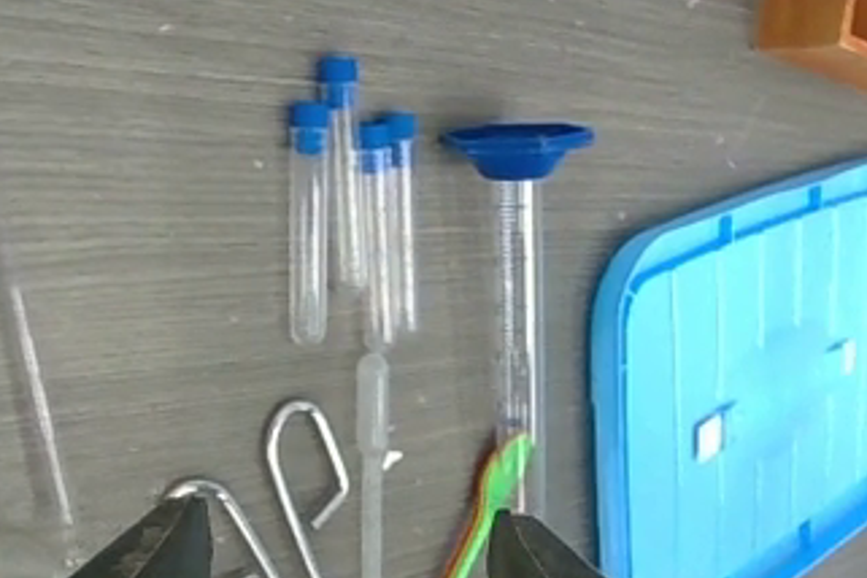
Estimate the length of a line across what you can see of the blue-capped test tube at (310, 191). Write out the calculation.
Real size ≈ 8.5 cm
Endpoints: (310, 101), (310, 344)
Size in the image = 344 − 101 = 243 px
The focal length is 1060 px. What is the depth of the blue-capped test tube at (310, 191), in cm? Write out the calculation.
Depth = focal length × real size / size in the image = 1060 × 8.5 / 243 = 37.1 cm
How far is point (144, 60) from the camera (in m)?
0.325
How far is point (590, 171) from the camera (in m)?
0.476
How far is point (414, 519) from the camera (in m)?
0.441
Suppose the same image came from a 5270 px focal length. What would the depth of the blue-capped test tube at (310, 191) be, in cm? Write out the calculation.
Depth = focal length × real size / size in the image = 5270 × 8.5 / 243 = 184.3 cm
